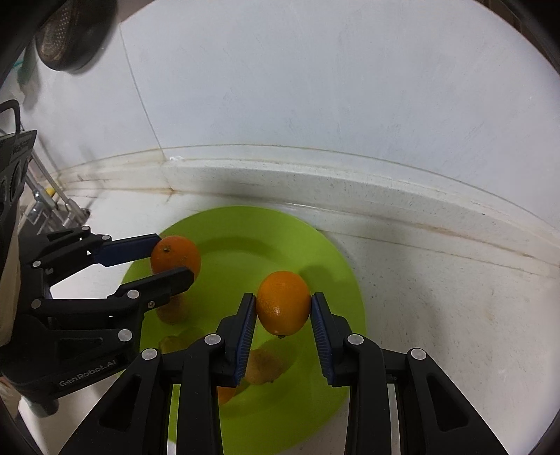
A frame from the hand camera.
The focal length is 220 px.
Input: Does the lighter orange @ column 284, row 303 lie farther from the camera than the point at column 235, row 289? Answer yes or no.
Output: No
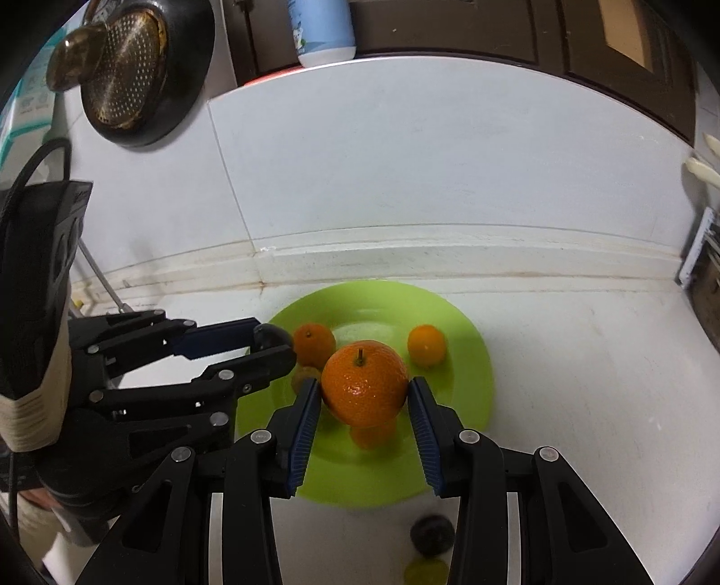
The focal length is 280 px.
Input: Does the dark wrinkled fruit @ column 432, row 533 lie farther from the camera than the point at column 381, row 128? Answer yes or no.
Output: No
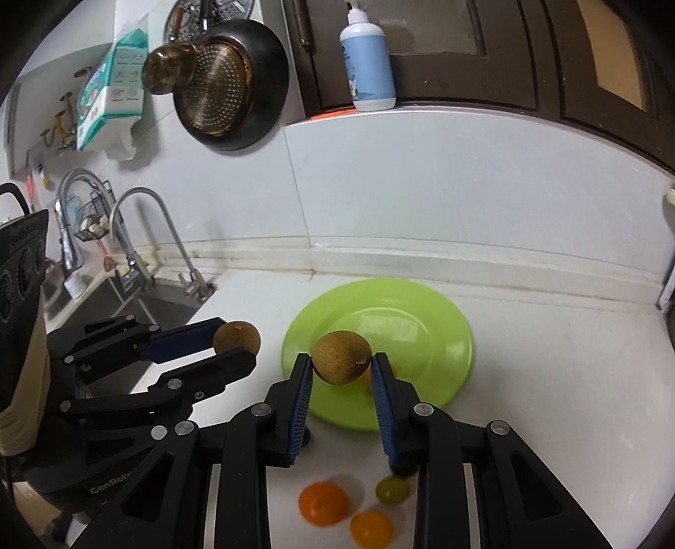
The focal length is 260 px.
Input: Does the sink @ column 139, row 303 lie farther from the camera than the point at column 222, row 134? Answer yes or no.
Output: Yes
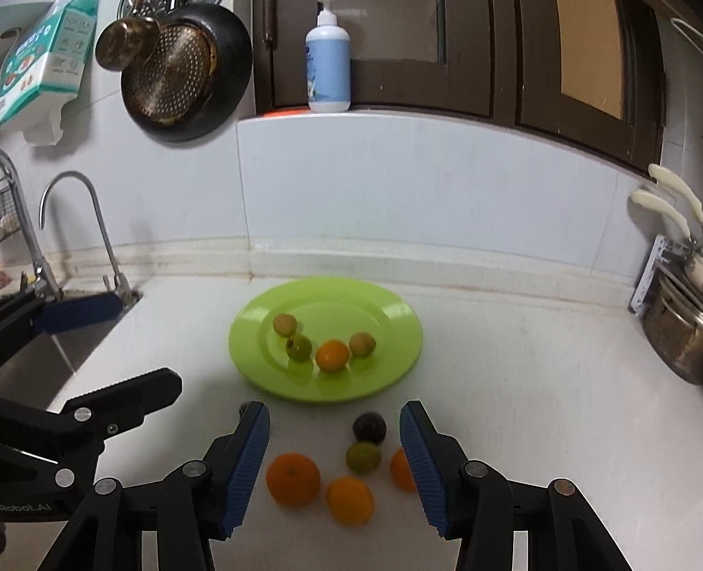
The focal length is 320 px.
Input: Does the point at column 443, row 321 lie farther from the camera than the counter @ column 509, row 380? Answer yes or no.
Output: Yes
